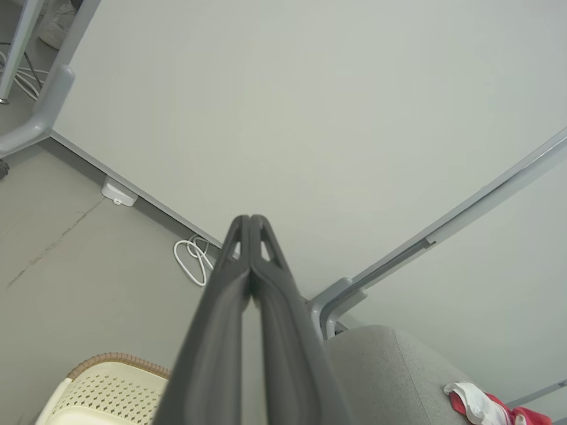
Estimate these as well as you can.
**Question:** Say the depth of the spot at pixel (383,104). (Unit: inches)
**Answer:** 26

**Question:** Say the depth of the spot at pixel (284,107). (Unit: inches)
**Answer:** 26

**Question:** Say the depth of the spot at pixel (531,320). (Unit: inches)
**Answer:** 43

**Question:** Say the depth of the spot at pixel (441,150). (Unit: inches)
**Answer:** 29

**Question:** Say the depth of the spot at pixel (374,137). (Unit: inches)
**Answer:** 28

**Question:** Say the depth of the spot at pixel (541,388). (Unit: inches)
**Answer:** 52

